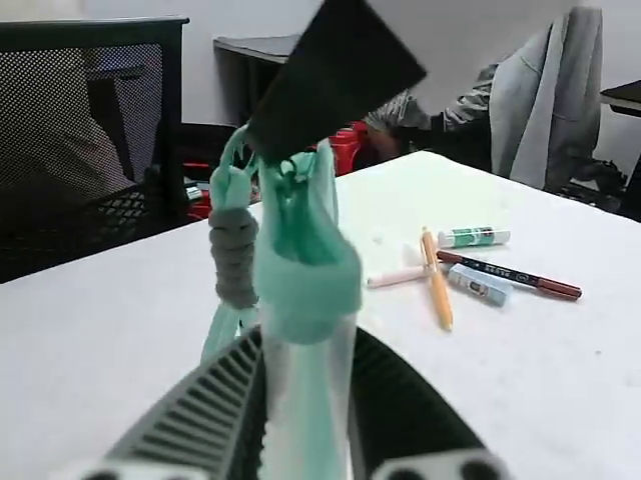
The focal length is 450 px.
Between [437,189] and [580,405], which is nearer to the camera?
[580,405]

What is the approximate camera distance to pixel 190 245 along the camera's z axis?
507 mm

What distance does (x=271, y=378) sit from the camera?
0.357 ft

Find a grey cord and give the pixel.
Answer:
[232,255]

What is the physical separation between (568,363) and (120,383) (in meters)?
0.33

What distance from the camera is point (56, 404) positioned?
32.5 centimetres

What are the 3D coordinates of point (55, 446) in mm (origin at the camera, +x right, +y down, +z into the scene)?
(-175, 133, 296)

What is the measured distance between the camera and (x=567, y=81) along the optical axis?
110.4 centimetres

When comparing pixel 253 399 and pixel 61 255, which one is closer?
pixel 253 399

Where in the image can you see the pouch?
[301, 290]

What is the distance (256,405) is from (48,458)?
0.27 m

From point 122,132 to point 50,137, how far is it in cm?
9.8

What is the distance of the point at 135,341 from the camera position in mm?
377

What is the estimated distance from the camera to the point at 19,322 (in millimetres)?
406

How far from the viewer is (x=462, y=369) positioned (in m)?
0.34

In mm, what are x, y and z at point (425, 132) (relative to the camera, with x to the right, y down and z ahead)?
(287, -311, 1266)

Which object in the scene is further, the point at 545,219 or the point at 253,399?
the point at 545,219

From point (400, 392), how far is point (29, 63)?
0.65 meters

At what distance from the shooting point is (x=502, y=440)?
0.28 m
